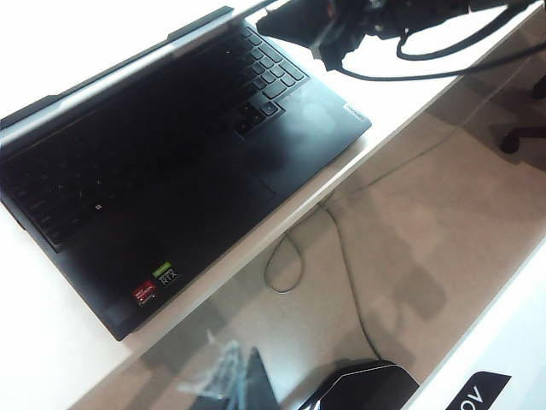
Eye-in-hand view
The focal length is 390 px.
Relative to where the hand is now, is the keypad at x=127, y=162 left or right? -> Left.
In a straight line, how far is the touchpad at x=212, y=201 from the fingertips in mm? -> 304 mm.
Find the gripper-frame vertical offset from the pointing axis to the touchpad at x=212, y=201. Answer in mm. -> Down: 105 mm.
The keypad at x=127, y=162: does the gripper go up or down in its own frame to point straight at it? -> Down.
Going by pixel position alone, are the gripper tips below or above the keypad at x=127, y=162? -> Below.
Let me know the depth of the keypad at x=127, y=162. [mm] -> 397 mm.
